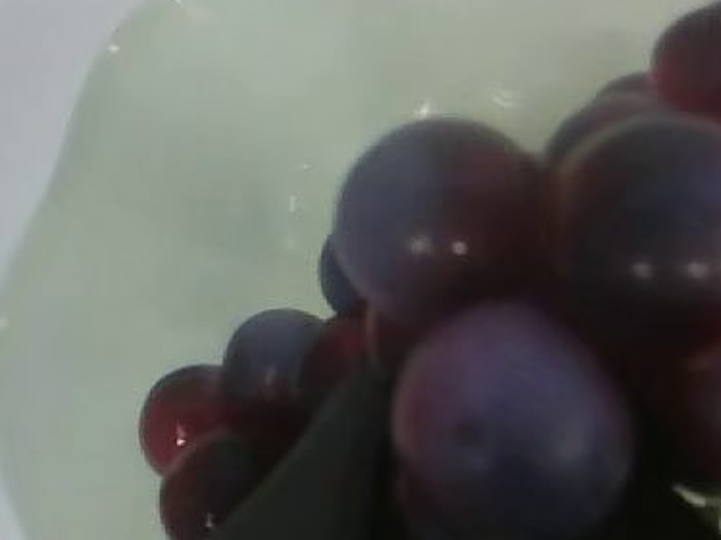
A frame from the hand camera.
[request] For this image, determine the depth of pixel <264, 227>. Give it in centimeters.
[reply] 24.6
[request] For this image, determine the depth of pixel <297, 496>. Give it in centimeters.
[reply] 8.8
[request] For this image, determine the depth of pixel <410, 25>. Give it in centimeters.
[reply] 24.9
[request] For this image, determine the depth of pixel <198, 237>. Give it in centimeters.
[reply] 24.7
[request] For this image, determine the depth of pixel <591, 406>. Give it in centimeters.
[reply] 7.4
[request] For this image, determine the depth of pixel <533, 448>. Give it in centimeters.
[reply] 7.3
